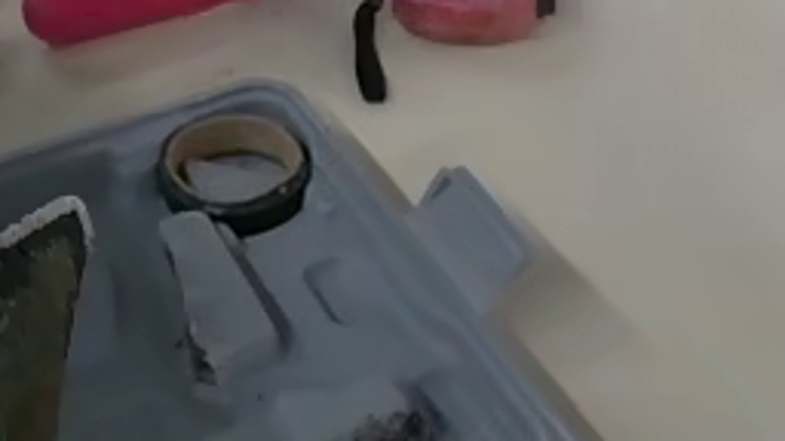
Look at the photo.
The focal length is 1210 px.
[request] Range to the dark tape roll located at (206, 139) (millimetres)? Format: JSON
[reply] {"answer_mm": 352}
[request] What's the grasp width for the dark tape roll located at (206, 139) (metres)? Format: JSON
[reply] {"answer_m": 0.044}
